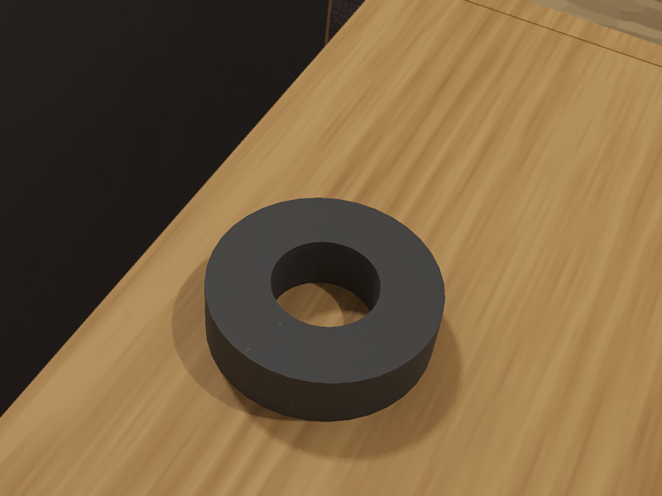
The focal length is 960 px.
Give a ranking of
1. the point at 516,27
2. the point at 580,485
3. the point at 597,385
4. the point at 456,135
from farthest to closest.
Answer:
the point at 516,27 → the point at 456,135 → the point at 597,385 → the point at 580,485

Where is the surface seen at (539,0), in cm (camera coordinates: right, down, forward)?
(21.9, -26.0, 100.5)

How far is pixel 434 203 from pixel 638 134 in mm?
93

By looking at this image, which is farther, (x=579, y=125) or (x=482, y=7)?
(x=482, y=7)

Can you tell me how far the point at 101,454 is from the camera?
25.5cm

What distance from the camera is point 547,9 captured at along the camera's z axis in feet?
1.363

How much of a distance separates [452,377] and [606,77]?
0.168 metres

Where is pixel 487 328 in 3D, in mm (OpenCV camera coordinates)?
(48, 25, 295)

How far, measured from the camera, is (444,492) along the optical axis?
0.840 ft

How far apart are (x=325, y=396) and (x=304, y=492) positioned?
2.6 centimetres

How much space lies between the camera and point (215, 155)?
1.065 m

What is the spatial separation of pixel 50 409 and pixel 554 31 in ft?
0.859

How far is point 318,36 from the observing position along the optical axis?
4.245ft

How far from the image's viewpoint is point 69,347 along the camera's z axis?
27.7 centimetres

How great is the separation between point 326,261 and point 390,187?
52 mm

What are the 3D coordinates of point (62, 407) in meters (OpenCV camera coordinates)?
(-0.074, 0.044, 0.263)

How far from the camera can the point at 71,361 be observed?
27.4cm

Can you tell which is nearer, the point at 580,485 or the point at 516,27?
the point at 580,485

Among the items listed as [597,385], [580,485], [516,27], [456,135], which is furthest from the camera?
[516,27]

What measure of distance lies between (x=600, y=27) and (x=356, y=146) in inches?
5.37

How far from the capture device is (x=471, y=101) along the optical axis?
369 mm

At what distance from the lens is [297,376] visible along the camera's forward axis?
0.254 meters
